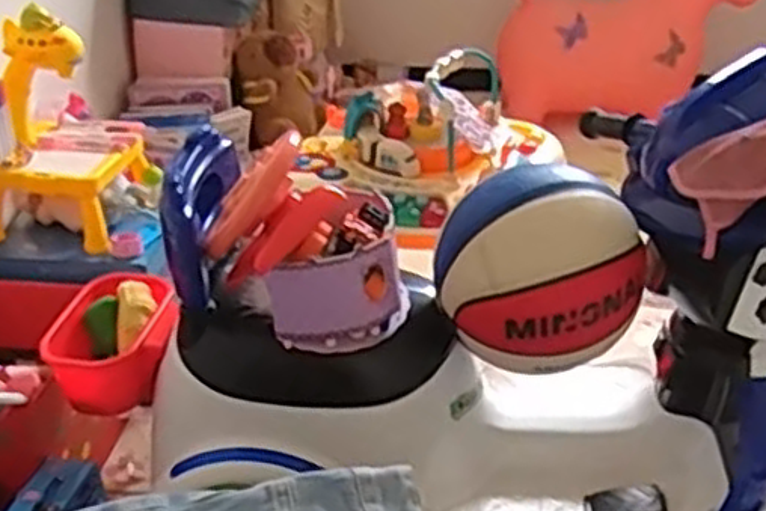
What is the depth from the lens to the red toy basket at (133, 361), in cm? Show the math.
Edge pixels: (109, 272), (109, 417)
Physical span across the view ≈ 16.4 cm
Span in the image = 417 − 272 = 145 px
Focal length ≈ 960 px
Depth = focal length × physical span ÷ span in the image = 960 × 16.4 ÷ 145 = 108.6 cm
